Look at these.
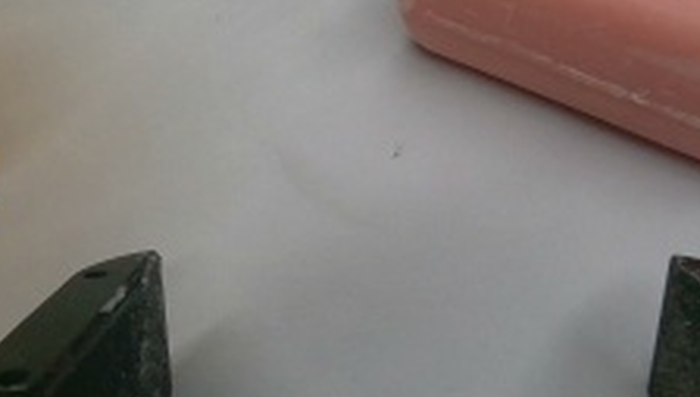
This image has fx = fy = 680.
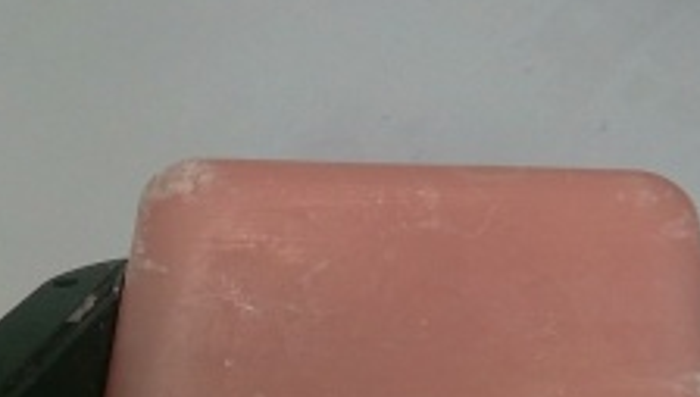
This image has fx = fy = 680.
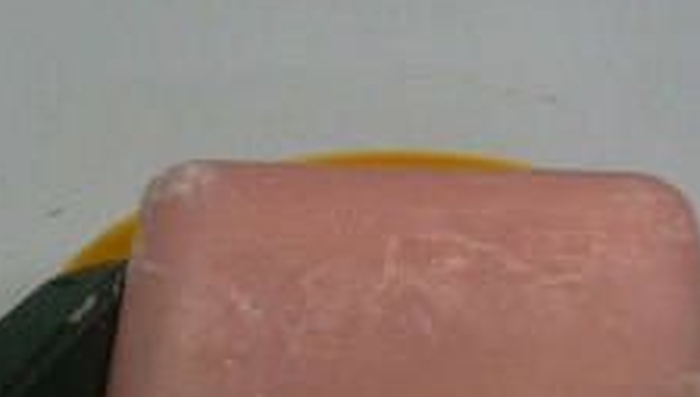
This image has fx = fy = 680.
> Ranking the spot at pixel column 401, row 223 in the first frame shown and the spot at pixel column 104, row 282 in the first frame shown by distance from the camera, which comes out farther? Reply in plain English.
It would be the spot at pixel column 401, row 223 in the first frame shown.
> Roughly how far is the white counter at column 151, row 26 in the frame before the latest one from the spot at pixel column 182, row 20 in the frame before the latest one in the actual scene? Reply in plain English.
It's about 0.9 centimetres.
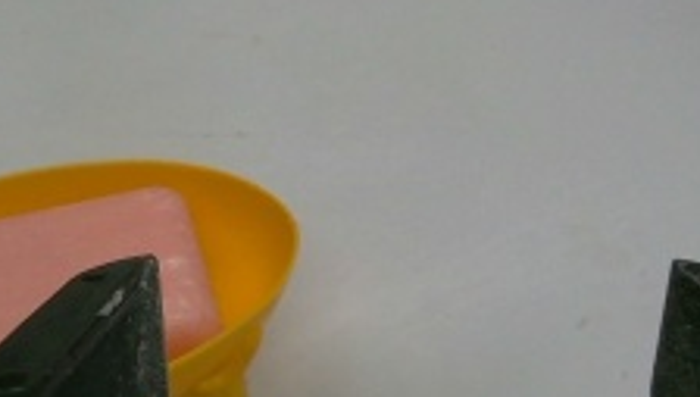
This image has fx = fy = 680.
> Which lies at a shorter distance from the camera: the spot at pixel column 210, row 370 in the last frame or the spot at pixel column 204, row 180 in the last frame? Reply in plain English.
The spot at pixel column 210, row 370 in the last frame, by the look of it.
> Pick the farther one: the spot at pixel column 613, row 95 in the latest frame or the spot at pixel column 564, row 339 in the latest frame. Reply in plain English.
The spot at pixel column 613, row 95 in the latest frame is the farther one.
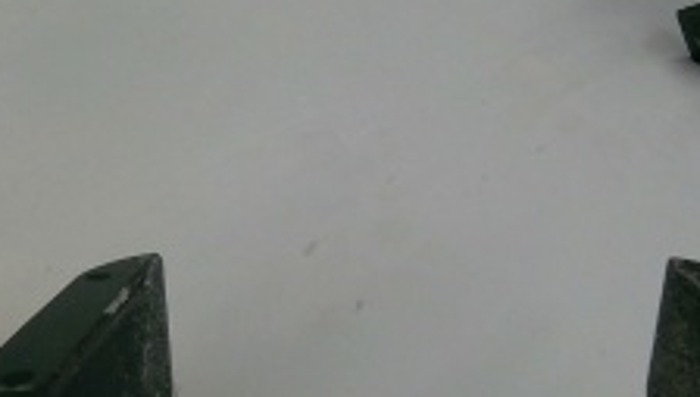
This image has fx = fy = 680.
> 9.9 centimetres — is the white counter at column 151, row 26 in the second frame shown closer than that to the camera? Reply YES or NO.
NO
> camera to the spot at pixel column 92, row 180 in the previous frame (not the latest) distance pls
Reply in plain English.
I'd say 18.9 centimetres.
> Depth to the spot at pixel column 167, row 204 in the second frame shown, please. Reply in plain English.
Roughly 8.5 centimetres.
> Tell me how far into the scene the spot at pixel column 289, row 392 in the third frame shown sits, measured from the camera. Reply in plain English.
Maybe 7.3 centimetres.
